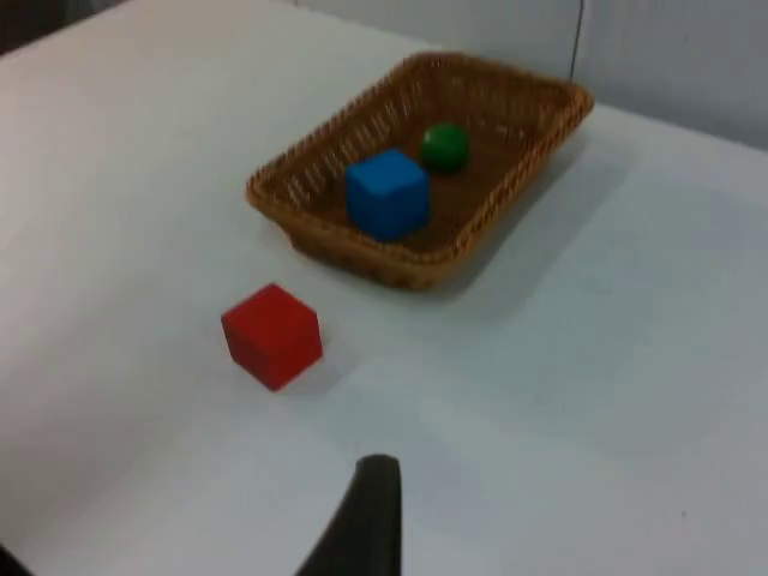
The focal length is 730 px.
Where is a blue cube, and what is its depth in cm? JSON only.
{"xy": [388, 186], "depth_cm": 56.9}
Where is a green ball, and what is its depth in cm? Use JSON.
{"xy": [447, 141], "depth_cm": 64.4}
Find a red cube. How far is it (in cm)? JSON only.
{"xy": [270, 329], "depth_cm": 49.1}
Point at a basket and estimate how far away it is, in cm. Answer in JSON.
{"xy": [516, 114], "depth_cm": 70.9}
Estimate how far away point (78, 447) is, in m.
0.487
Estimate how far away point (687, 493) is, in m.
0.444
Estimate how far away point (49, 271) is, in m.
0.616
